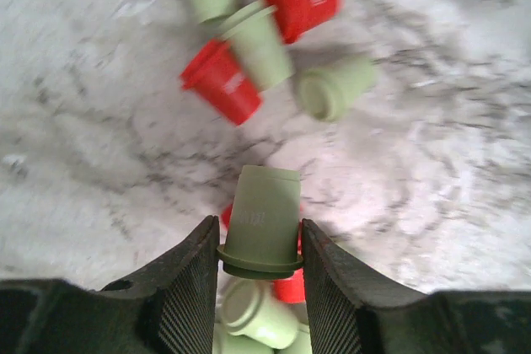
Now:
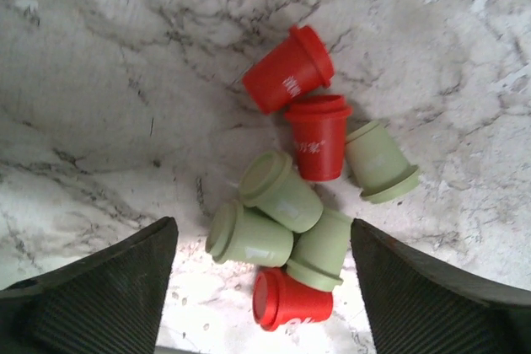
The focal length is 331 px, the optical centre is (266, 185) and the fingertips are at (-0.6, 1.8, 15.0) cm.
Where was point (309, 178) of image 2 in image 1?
[284, 300]
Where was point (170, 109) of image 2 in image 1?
[152, 242]
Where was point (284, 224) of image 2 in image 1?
[265, 343]
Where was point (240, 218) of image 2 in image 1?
[226, 346]
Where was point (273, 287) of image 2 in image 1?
out of view
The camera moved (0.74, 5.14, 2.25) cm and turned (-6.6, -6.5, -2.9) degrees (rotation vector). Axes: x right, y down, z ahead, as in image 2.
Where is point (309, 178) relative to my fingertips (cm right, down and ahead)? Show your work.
Same point in image 1: (284, 300)
Lens distortion: small
With the camera's turn undone = (284, 300) rotated by (6.6, 6.5, 2.9) degrees = (316, 261)
Disparity in y = 261 - 178 = 83 px
Pixels from centre = 261 - 185 = 76 px
Depth = (focal length · move down - pixels from centre · move ahead) / disparity = (331 · 5.14 - 76 · 2.25) / 83 = (1701.34 - 171) / 83 = 1530.34 / 83 = 18.4 cm
Right of the camera = (x - centre x) · depth / focal length = (309 - 266) · 18.4 / 331 = 2.4 cm
Down from the camera = (y - centre y) · depth / focal length = (178 - 185) · 18.4 / 331 = -0.4 cm
From the fingertips = (right, down, depth) - fingertips = (2.4, -0.4, 18.4) - (-0.6, 1.8, 15.0) = (3.0, -2.2, 3.4) cm
Between the fingers? no
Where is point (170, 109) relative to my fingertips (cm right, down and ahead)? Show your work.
Same point in image 1: (152, 242)
Lens distortion: small
With the camera's turn undone = (152, 242) rotated by (6.6, 6.5, 2.9) degrees = (192, 198)
Disparity in y = 198 - 109 = 89 px
Pixels from centre = 198 - 185 = 13 px
Depth = (focal length · move down - pixels from centre · move ahead) / disparity = (331 · 5.14 - 13 · 2.25) / 89 = (1701.34 - 29.25) / 89 = 1672.09 / 89 = 18.8 cm
Right of the camera = (x - centre x) · depth / focal length = (170 - 266) · 18.8 / 331 = -5.5 cm
Down from the camera = (y - centre y) · depth / focal length = (109 - 185) · 18.8 / 331 = -4.3 cm
From the fingertips = (right, down, depth) - fingertips = (-5.5, -4.3, 18.8) - (-0.6, 1.8, 15.0) = (-4.9, -6.1, 3.8) cm
Between the fingers? no
